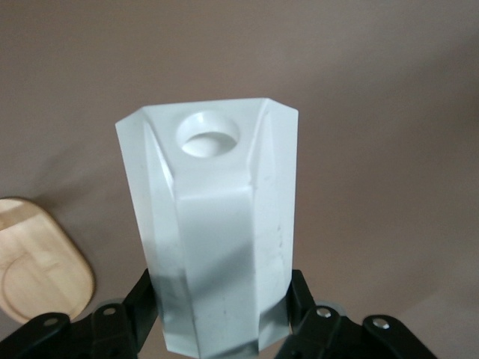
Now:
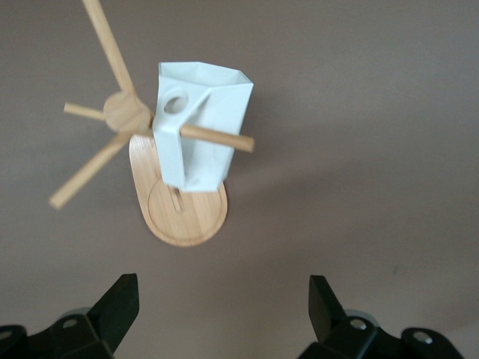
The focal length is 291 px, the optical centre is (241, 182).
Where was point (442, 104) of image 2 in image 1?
[306, 97]
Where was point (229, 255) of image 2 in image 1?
hidden
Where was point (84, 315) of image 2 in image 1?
on the gripper
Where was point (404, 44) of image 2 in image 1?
[238, 45]
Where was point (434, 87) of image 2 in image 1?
[290, 81]
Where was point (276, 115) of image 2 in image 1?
[114, 168]
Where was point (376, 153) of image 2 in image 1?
hidden
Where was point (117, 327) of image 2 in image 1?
on the gripper
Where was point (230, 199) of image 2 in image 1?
[96, 266]
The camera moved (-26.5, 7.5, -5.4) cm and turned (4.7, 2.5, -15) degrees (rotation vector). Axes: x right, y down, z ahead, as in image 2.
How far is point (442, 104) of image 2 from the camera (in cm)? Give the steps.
In image 1: (306, 97)
Lens distortion: small
Corrected for the turn = (306, 97) rotated by (-4.7, -2.5, 15) degrees = (308, 140)
Parallax in x = 308 - 442 = -134 px
Pixels from centre = 308 - 241 = 67 px
Depth = (focal length * move right - pixels from centre * move ahead) / parallax = (291 * (-26.5) - 67 * (-5.4)) / (-134) = (-7711.5 - (-361.8)) / (-134) = -7349.7 / (-134) = 54.8 cm
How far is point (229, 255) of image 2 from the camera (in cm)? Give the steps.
In image 1: hidden, so can't triangulate
Depth: about 50.7 cm
